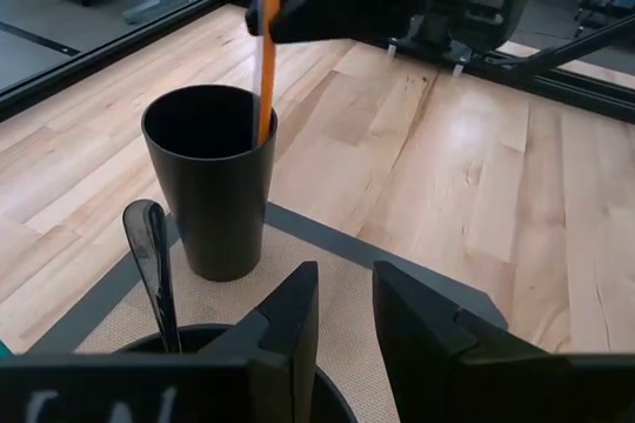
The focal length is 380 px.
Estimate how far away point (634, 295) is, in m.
0.34
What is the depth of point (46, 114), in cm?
41.4
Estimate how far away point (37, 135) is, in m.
0.39
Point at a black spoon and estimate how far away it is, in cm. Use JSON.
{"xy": [151, 269], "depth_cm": 18.5}
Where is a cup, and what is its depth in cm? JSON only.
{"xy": [211, 176], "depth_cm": 20.8}
